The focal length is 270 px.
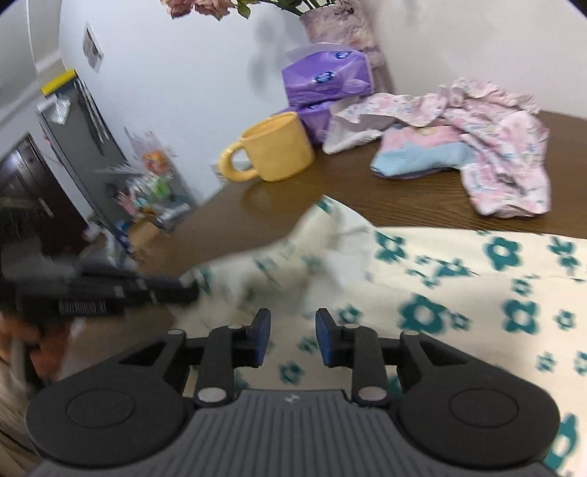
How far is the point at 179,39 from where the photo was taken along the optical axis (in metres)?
0.739

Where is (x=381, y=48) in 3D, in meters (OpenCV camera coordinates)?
(0.185, -0.418, 0.442)

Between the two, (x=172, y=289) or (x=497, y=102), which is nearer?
(x=172, y=289)

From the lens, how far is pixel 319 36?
1.277ft

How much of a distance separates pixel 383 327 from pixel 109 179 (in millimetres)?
2614

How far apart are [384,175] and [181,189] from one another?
1.623 m

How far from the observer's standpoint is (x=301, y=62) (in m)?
0.366

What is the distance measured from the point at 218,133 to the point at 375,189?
3.040 ft

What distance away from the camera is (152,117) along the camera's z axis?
1.288 meters

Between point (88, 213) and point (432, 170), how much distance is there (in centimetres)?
411.7

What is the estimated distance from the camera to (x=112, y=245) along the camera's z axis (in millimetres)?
2196

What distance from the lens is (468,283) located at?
154 mm

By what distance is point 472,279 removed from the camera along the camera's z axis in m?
0.155

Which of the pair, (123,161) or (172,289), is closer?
(172,289)

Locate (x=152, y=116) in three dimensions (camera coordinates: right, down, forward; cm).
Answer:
(-80.3, -75.1, 127.9)

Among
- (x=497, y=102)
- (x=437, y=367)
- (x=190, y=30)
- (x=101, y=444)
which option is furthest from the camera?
(x=190, y=30)

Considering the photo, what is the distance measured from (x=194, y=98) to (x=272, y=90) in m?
0.443

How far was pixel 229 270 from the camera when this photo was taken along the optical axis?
0.677 ft

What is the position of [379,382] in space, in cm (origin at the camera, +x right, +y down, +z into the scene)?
(2.1, 3.3, 6.0)

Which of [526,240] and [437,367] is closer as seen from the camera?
[437,367]

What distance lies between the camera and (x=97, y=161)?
1998 mm

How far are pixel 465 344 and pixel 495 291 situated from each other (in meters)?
0.043

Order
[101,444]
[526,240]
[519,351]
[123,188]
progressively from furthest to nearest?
[123,188] > [526,240] > [519,351] > [101,444]
